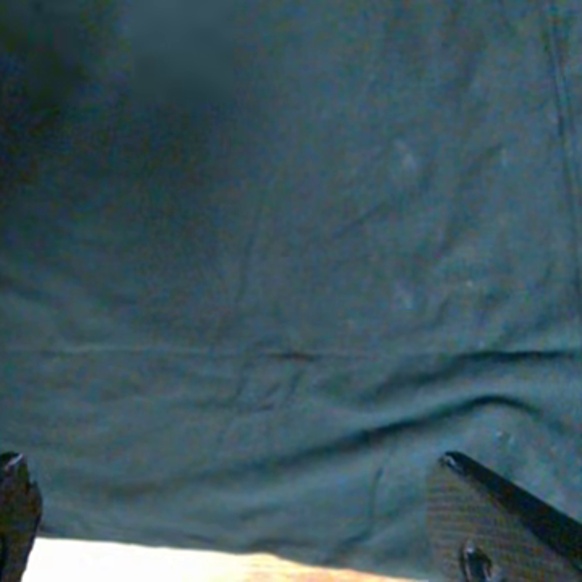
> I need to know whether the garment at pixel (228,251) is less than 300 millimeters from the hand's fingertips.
yes
